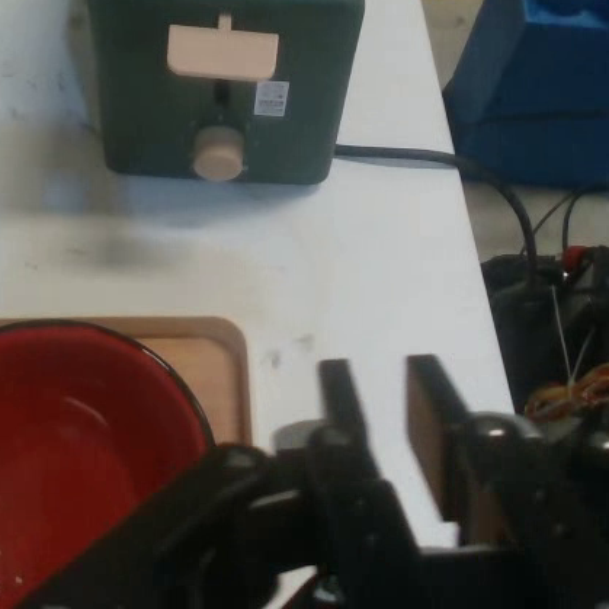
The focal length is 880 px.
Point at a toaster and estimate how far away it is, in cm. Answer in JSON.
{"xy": [227, 13], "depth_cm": 40.4}
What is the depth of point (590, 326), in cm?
84.4
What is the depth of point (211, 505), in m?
0.12
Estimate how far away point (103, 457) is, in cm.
43.5
